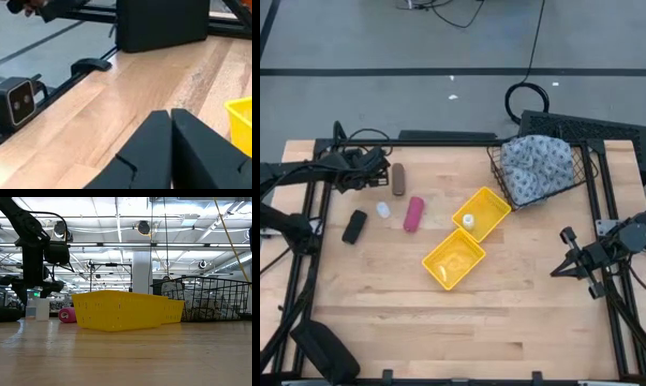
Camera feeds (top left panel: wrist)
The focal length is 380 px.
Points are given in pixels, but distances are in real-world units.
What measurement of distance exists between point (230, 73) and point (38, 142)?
32.9 cm

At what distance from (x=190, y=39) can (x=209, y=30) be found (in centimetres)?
7.1

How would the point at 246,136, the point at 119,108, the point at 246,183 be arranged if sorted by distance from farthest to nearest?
1. the point at 119,108
2. the point at 246,136
3. the point at 246,183

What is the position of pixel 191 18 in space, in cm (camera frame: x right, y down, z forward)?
(12.4, -14.5, 70.5)

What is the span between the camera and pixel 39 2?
0.522 m

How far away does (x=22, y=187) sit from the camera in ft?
1.207

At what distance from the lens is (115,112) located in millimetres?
495

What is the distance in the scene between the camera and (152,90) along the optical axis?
55.0cm

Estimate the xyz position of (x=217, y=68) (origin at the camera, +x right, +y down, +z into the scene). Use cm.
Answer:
(15.0, -4.3, 62.0)

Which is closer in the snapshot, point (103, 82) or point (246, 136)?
point (246, 136)

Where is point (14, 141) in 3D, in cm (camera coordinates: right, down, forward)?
(-12.5, 5.2, 43.4)

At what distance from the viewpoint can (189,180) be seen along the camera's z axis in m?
0.079

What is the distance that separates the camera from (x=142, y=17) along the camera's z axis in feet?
2.181

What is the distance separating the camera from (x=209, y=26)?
0.764 m

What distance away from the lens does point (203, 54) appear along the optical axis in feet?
2.228

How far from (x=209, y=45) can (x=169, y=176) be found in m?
0.681

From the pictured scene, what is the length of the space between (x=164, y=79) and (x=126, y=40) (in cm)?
13.4

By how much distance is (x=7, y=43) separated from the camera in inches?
112.82

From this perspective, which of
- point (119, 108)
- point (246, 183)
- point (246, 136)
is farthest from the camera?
point (119, 108)

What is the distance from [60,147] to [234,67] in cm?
33.8

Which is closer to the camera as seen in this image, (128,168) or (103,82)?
(128,168)

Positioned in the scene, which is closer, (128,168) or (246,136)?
(128,168)

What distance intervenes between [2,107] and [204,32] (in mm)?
441
